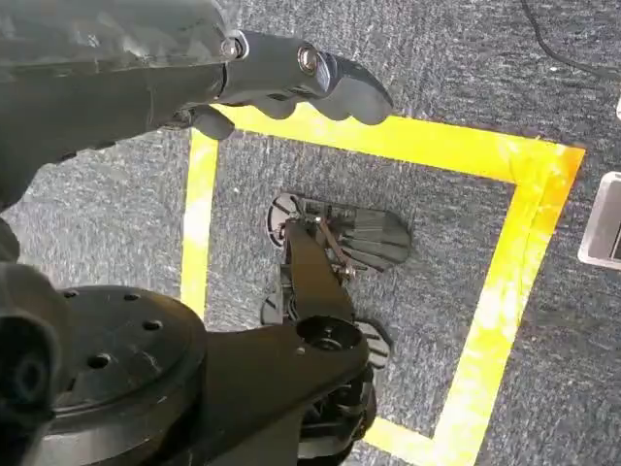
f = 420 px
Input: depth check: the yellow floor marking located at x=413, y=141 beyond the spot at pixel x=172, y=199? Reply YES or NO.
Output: NO.
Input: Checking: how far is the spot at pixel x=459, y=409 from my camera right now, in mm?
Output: 714 millimeters.
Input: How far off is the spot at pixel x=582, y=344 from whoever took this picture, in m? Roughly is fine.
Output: 0.62 meters.
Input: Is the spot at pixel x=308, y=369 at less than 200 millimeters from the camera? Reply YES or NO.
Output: NO.
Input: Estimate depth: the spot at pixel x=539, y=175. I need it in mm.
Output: 586 millimeters.
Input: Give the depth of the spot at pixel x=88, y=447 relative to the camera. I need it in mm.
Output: 151 millimeters.
